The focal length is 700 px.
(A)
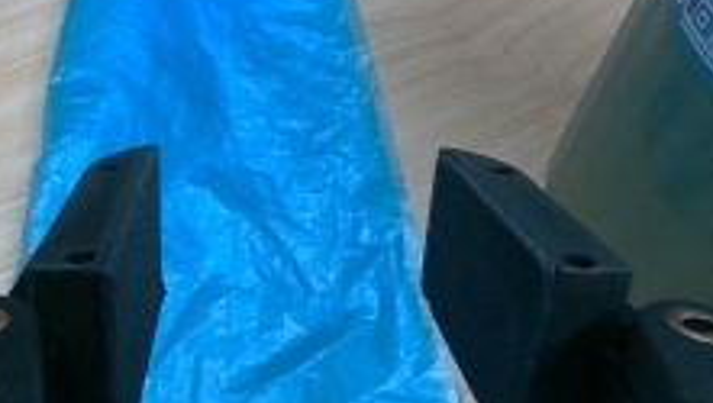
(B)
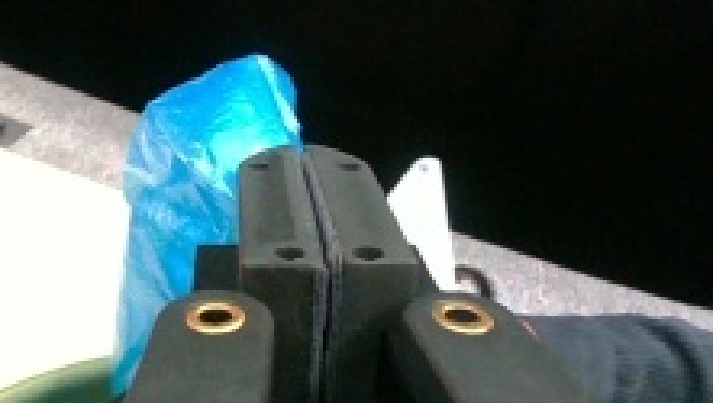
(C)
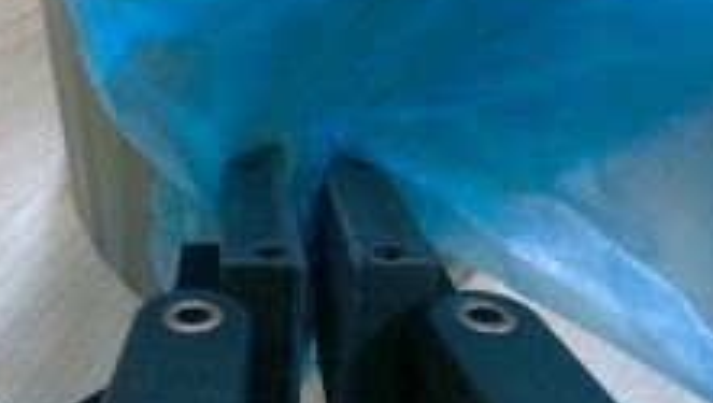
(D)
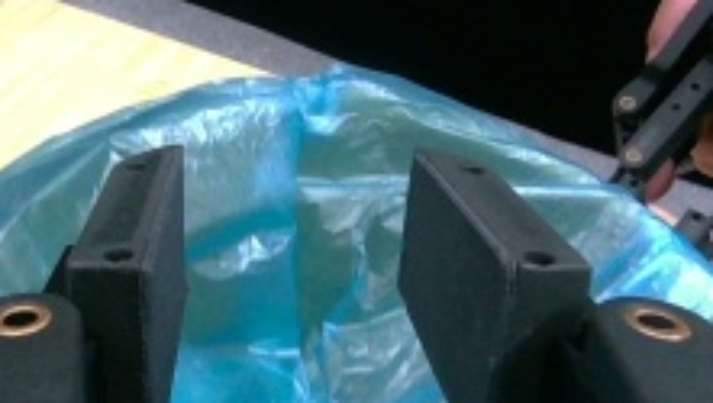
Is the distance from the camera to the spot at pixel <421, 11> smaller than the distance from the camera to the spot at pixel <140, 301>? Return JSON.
{"answer": false}
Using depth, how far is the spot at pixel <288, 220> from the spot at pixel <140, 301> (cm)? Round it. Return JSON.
{"answer_cm": 11}
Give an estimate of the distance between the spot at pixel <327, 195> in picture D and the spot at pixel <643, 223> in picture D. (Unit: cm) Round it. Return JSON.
{"answer_cm": 9}
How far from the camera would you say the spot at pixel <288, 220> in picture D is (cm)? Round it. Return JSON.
{"answer_cm": 19}
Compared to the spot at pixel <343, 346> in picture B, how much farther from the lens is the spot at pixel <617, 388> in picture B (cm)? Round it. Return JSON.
{"answer_cm": 31}
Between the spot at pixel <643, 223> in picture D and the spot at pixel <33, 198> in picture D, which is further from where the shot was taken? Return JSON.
{"answer": "spot at pixel <643, 223> in picture D"}
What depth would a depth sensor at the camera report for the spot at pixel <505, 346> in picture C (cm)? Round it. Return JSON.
{"answer_cm": 7}
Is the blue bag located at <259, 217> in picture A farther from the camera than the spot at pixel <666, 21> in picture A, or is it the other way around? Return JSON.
{"answer": "blue bag located at <259, 217> in picture A"}
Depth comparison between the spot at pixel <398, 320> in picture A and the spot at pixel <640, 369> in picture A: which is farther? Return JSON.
{"answer": "spot at pixel <398, 320> in picture A"}
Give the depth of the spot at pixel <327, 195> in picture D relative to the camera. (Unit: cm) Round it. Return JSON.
{"answer_cm": 19}
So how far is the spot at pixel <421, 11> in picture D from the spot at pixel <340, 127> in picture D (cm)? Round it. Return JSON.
{"answer_cm": 123}
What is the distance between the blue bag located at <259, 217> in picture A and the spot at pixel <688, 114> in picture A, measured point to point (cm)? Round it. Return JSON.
{"answer_cm": 11}
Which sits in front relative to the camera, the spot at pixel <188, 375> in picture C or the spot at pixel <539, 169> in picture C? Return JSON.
{"answer": "spot at pixel <188, 375> in picture C"}
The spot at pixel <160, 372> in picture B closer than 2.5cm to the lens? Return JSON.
{"answer": false}
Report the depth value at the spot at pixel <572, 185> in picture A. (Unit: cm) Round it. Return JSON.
{"answer_cm": 22}
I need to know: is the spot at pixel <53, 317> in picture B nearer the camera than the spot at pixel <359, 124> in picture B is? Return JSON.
{"answer": true}
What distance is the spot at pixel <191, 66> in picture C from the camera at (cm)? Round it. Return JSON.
{"answer_cm": 10}
